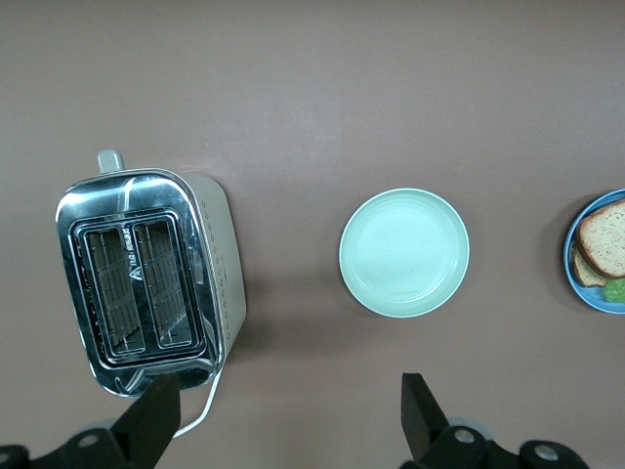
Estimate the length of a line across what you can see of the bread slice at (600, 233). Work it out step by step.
Actual size: about 9.8 cm
Endpoints: (600, 209), (600, 274)
Size in pixels = 274 - 209 = 65 px
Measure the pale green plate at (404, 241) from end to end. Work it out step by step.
Actual size: about 19.9 cm
Endpoints: (339, 253), (469, 253)
Size in pixels = 469 - 339 = 130 px
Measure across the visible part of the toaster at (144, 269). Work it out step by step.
Actual size: about 20.8 cm
Endpoints: (68, 285), (237, 251)
Size in pixels = sqrt((237 - 68)^2 + (285 - 251)^2) = 172 px
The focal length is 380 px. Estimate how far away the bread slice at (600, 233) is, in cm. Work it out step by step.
Distance from the camera = focal length * actual size / size in pixels = 380 * 9.8 / 65 = 57.3 cm
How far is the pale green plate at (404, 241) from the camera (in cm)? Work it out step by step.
Distance from the camera = focal length * actual size / size in pixels = 380 * 19.9 / 130 = 58.2 cm
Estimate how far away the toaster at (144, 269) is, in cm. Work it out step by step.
Distance from the camera = focal length * actual size / size in pixels = 380 * 20.8 / 172 = 46.0 cm
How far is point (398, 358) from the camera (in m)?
0.616
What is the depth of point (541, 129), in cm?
57.3
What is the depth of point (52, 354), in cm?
59.8
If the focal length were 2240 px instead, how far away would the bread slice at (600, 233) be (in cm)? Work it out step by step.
Distance from the camera = focal length * actual size / size in pixels = 2240 * 9.8 / 65 = 337.7 cm
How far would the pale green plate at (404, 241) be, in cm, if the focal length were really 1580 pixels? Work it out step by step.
Distance from the camera = focal length * actual size / size in pixels = 1580 * 19.9 / 130 = 241.9 cm
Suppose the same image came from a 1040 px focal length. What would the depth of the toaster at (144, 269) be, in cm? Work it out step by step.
Distance from the camera = focal length * actual size / size in pixels = 1040 * 20.8 / 172 = 125.8 cm
